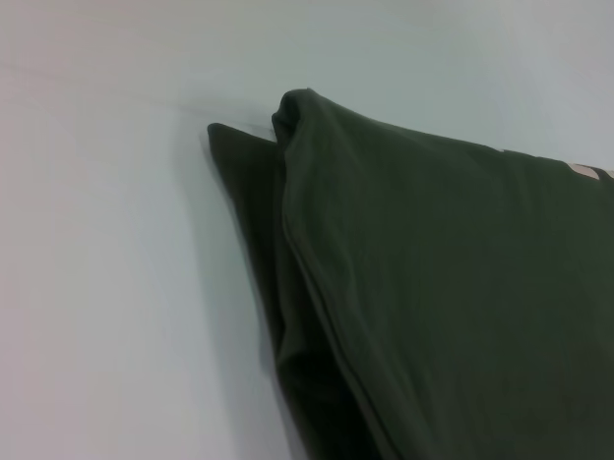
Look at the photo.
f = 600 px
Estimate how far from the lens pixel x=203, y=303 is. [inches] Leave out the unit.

9.0

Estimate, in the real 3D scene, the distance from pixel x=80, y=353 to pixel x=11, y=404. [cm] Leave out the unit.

2.6

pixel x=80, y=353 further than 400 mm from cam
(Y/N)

N

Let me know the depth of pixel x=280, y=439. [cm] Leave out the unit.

20.8

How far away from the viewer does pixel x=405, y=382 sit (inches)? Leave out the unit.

9.7

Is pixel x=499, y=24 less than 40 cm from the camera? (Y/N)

N

